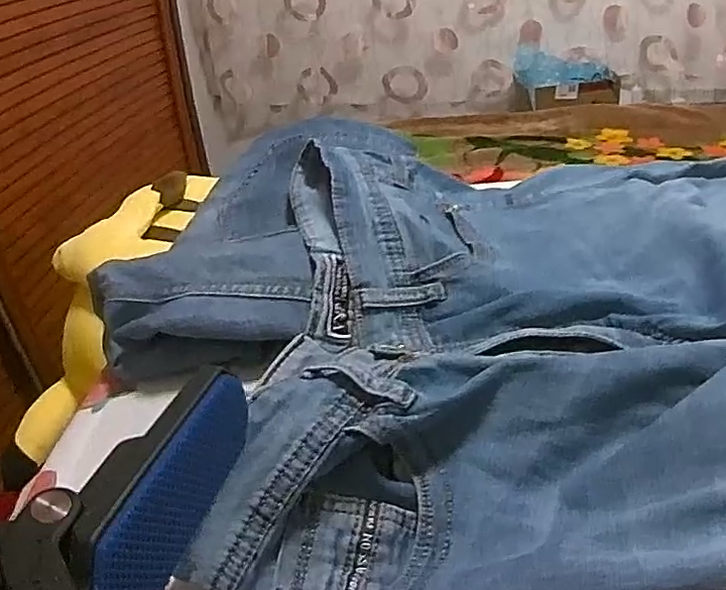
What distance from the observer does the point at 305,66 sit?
7.225ft

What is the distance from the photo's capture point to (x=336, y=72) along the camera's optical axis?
2195 mm

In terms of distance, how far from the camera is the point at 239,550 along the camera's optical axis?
261 mm

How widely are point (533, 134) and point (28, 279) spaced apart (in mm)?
1135

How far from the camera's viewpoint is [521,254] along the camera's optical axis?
445 millimetres

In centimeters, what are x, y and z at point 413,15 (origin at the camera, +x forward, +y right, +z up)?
(204.0, 15.2, 97.5)

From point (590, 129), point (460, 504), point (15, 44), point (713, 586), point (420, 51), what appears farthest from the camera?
point (420, 51)

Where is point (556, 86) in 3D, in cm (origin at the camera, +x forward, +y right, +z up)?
(191.3, 62.7, 69.0)

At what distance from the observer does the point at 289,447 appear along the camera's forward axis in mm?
277

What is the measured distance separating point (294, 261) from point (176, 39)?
109.6 centimetres

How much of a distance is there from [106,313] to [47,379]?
59.6cm

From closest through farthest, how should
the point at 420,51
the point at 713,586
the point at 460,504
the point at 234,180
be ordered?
the point at 713,586
the point at 460,504
the point at 234,180
the point at 420,51

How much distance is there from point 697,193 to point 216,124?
2.187m

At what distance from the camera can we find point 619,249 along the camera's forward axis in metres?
0.425

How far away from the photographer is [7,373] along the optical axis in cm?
83.2

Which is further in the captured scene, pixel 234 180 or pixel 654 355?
pixel 234 180

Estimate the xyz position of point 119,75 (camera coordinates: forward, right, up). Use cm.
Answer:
(110.1, -49.2, 39.9)

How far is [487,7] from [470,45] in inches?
6.00

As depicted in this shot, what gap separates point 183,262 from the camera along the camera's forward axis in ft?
1.442

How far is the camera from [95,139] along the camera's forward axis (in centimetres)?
103.8

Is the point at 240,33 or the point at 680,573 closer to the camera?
the point at 680,573

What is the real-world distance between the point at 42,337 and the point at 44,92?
1.251 feet

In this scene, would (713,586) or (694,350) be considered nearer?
(713,586)
